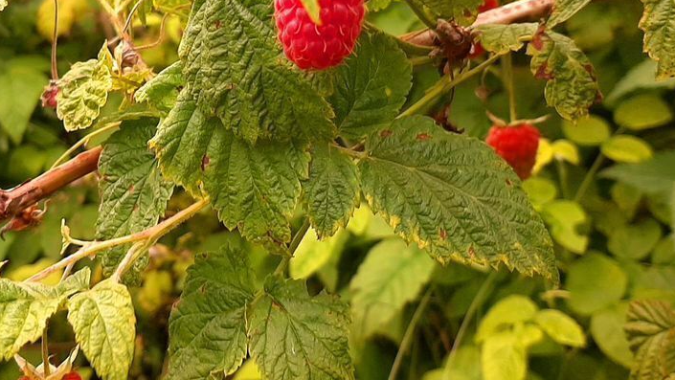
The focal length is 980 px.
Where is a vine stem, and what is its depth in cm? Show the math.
Location: (125, 239)
Edges: (27, 279), (209, 203)
Size in pixels = sqrt((209 - 27)^2 + (279 - 203)^2) = 197 px
Real size ≈ 4.5 cm
Distance from the camera = focal length * real size / size in pixels = 980 * 4.5 / 197 = 22.4 cm
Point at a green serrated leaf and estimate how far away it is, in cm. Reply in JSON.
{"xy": [244, 55], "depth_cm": 19.6}
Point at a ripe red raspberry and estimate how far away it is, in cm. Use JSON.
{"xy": [331, 27], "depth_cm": 19.0}
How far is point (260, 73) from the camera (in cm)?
19.8
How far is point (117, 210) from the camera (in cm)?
23.2
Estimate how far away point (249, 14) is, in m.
0.193
